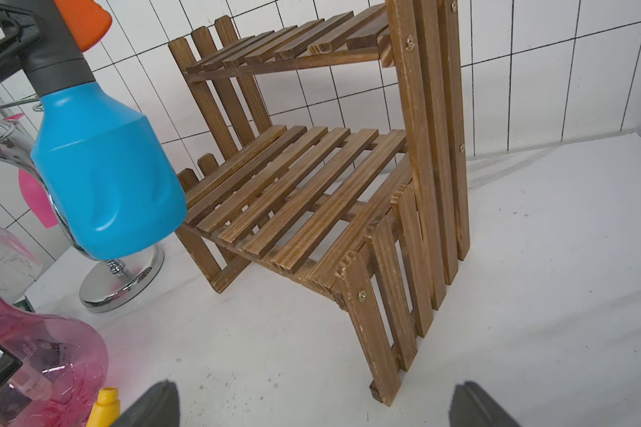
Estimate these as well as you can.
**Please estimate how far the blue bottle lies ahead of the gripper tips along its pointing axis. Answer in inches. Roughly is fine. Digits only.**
7

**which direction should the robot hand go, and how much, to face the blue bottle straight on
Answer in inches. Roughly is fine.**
7 left / 0 up

